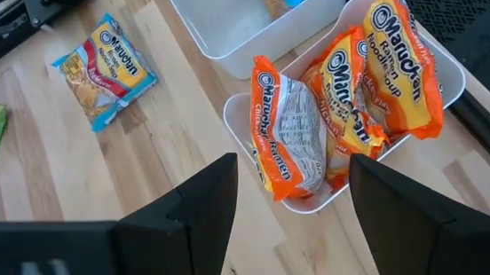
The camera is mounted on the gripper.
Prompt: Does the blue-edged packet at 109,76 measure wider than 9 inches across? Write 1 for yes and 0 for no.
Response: 0

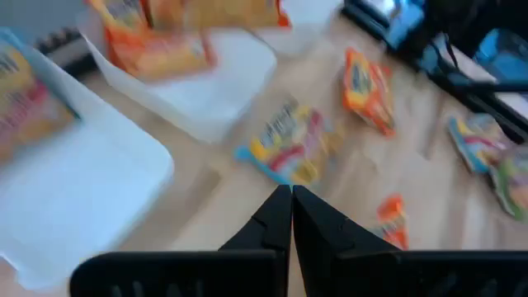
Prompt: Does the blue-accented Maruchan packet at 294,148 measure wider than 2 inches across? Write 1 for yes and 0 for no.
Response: 1

